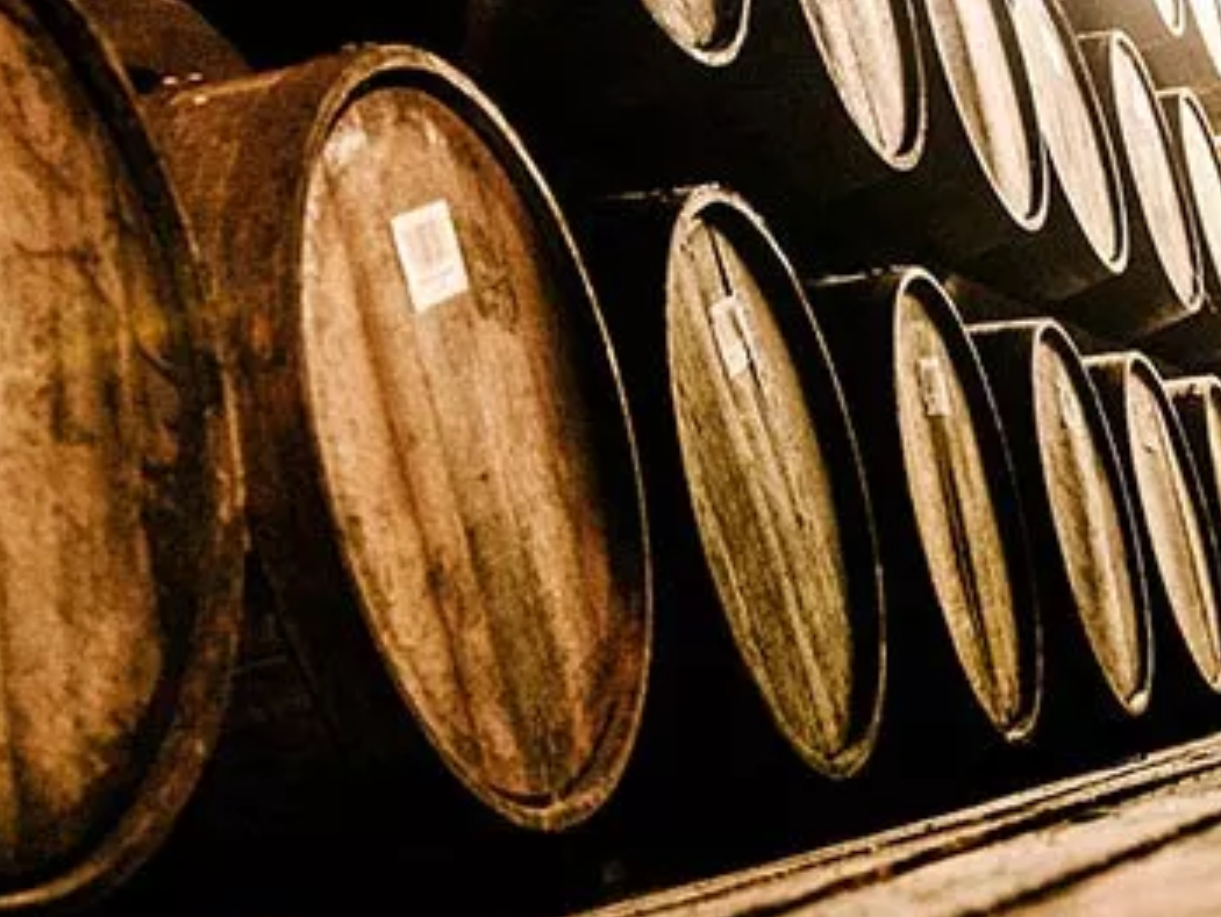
Prompt: In this picture, how far from the camera is the wooden barrel near 416,458? (Unit: metres) Round it.
Response: 1.6

